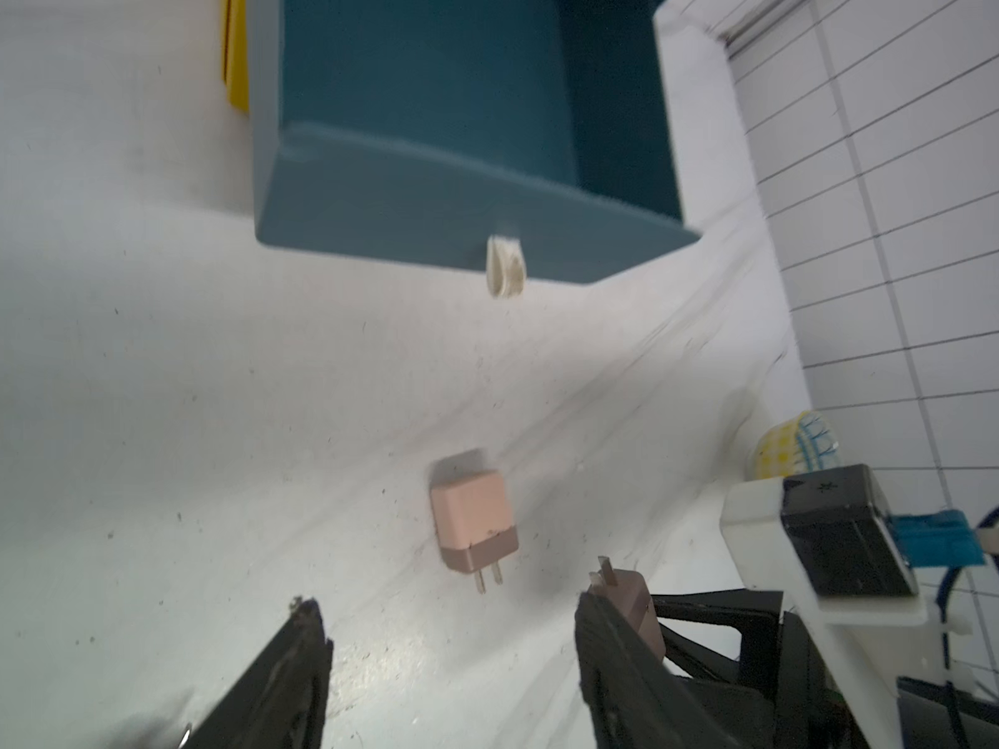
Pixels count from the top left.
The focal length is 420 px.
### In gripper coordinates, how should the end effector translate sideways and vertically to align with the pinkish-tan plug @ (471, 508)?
Right by 1.8 cm and down by 8.3 cm

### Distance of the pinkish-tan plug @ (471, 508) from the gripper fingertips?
About 14.6 cm

